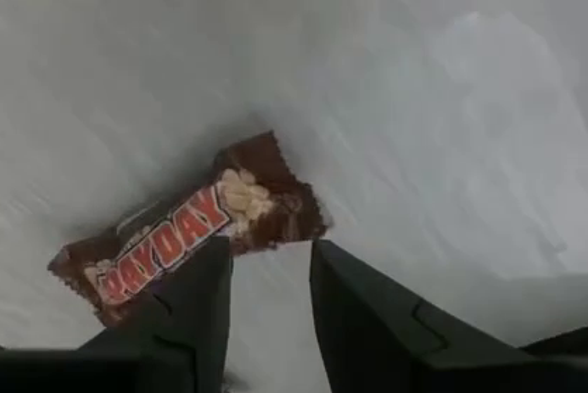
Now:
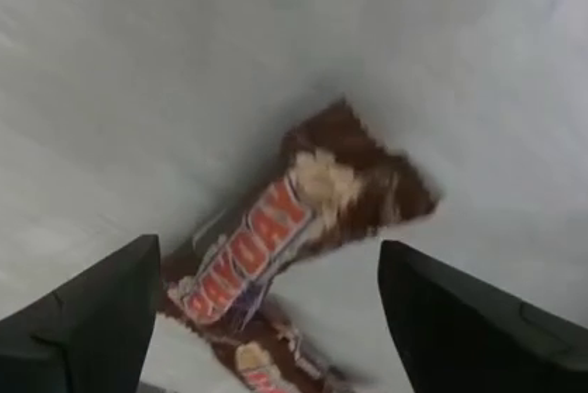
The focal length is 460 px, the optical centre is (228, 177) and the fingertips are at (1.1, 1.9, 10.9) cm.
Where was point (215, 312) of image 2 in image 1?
[127, 293]
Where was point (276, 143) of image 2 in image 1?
[208, 156]
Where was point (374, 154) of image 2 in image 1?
[287, 181]
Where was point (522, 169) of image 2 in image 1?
[394, 218]
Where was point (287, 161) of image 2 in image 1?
[216, 173]
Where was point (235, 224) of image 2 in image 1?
[160, 218]
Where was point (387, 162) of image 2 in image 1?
[295, 190]
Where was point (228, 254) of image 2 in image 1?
[149, 243]
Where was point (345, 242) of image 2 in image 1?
[250, 249]
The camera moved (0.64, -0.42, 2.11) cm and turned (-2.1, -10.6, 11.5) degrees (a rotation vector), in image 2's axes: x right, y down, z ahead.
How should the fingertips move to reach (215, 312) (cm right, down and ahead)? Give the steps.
Same point in image 1: (127, 293)
Lens distortion: small
Corrected for the turn = (127, 293) rotated by (2.1, 10.6, -11.5) degrees = (236, 282)
Disparity in y = 282 - 312 = -30 px
Pixels from centre = 282 - 177 = 105 px
Depth = (focal length * move down - pixels from centre * move ahead) / disparity = (460 * (-0.42) - 105 * 2.11) / (-30) = (-193.2 - 221.55) / (-30) = -414.75 / (-30) = 13.8 cm
Right of the camera = (x - centre x) * depth / focal length = (215 - 228) * 13.8 / 460 = -0.4 cm
Down from the camera = (y - centre y) * depth / focal length = (312 - 177) * 13.8 / 460 = 4.0 cm
From the fingertips = (right, down, depth) - fingertips = (-0.4, 4.0, 13.8) - (1.1, 1.9, 10.9) = (-1.5, 2.1, 2.9) cm
Between the fingers? no
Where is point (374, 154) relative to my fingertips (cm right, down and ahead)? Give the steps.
Same point in image 1: (287, 181)
Lens distortion: small
Corrected for the turn = (287, 181) rotated by (2.1, 10.6, -11.5) degrees = (374, 143)
Disparity in y = 143 - 154 = -11 px
Pixels from centre = 143 - 177 = -34 px
Depth = (focal length * move down - pixels from centre * move ahead) / disparity = (460 * (-0.42) - (-34) * 2.11) / (-11) = (-193.2 - (-71.74)) / (-11) = -121.46 / (-11) = 11.0 cm
Right of the camera = (x - centre x) * depth / focal length = (374 - 228) * 11.0 / 460 = 3.5 cm
Down from the camera = (y - centre y) * depth / focal length = (154 - 177) * 11.0 / 460 = -0.6 cm
From the fingertips = (right, down, depth) - fingertips = (3.5, -0.6, 11.0) - (1.1, 1.9, 10.9) = (2.4, -2.5, 0.1) cm
Between the fingers? no
